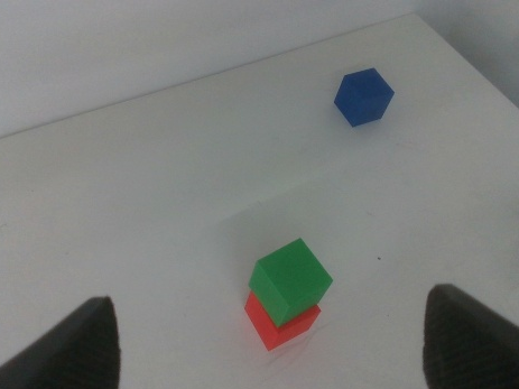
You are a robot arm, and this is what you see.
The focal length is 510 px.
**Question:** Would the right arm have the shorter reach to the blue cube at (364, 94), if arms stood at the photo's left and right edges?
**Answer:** yes

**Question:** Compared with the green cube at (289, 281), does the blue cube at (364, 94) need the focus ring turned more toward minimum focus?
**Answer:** no

